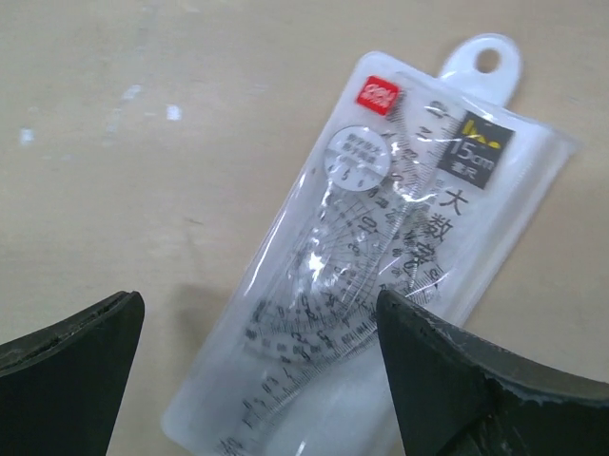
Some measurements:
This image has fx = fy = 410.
If we drive the gripper forward 30 millimetres, do the fingertips stop short of the point where they'd be even with the small red label? Write 1 for yes and 0 for no. -> 1
Vertically in the image, from the small red label to the white packet: up or down? -> down
Which direction should the gripper move sideways to give the white packet a wide berth? -> left
The gripper should back off from the small red label; which way should it move sideways? -> left
